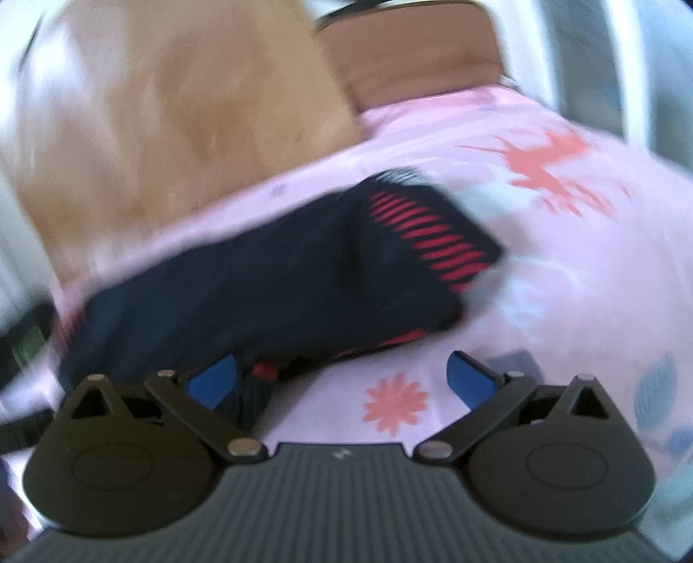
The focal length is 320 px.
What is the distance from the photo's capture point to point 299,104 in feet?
1.235

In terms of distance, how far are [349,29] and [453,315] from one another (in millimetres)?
396

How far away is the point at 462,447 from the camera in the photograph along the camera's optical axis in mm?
57

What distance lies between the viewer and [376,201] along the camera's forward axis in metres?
0.197

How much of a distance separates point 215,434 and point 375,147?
1.369ft

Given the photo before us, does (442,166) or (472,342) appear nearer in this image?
(472,342)

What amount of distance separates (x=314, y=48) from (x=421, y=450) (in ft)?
1.461

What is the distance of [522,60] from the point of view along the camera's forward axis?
1.192ft

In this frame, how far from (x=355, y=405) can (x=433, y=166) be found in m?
0.278

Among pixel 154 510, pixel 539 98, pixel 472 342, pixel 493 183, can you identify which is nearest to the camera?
pixel 154 510

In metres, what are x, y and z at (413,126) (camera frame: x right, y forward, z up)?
(0.098, 0.398, 0.215)

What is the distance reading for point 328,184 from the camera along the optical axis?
0.388m

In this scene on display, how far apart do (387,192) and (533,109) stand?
377mm

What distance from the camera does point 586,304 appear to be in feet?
0.432

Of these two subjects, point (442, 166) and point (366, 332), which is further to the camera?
point (442, 166)

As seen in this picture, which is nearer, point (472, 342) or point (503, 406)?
point (503, 406)

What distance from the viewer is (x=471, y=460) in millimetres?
52

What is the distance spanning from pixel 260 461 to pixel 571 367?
131mm

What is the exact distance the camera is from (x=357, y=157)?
417 millimetres

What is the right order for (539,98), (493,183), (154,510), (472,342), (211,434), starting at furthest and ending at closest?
(539,98)
(493,183)
(472,342)
(211,434)
(154,510)

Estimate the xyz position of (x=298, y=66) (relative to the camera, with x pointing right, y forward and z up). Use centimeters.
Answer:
(-5.7, 34.9, 28.4)

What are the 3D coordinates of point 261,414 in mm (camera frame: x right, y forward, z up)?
(-40, 148, -65)

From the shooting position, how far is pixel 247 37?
0.316 metres
